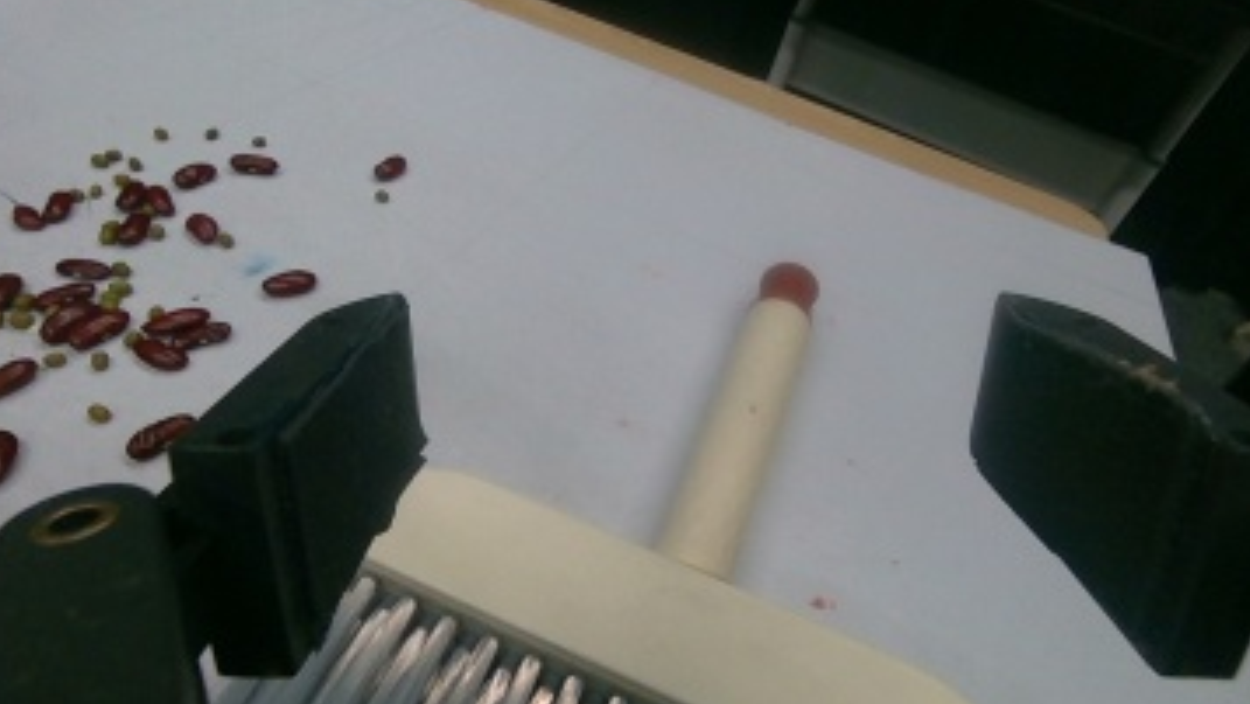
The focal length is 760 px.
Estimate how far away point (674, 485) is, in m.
0.22
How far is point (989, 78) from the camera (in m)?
1.52
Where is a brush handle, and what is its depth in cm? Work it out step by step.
Pixel: (726, 464)
Edges: (713, 406), (779, 429)
Size in pixels = √((779 - 713)² + (429 - 406)²) = 70 px
Physical size ≈ 2.2 cm
Depth = focal length · physical size / size in pixels = 760 · 2.2 / 70 = 23.9 cm
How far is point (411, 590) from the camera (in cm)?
16.6
